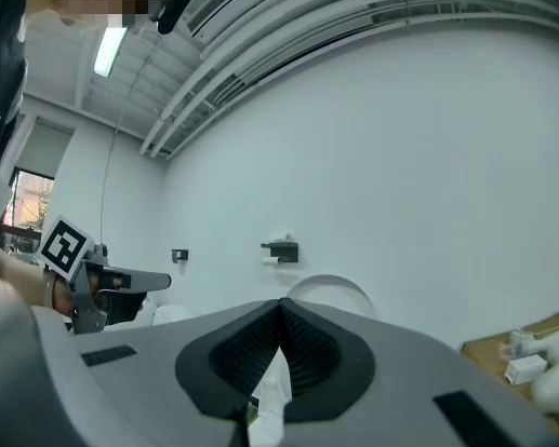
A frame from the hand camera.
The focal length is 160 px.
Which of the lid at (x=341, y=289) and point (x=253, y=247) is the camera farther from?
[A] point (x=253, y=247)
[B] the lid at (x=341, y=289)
A
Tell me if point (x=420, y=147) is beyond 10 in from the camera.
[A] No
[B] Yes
B
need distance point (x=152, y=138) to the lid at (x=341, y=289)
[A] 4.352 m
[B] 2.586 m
B
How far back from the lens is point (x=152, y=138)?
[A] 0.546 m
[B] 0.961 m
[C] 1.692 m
C
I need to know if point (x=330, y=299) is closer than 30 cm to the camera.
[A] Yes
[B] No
B
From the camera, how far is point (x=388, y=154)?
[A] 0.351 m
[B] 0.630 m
B
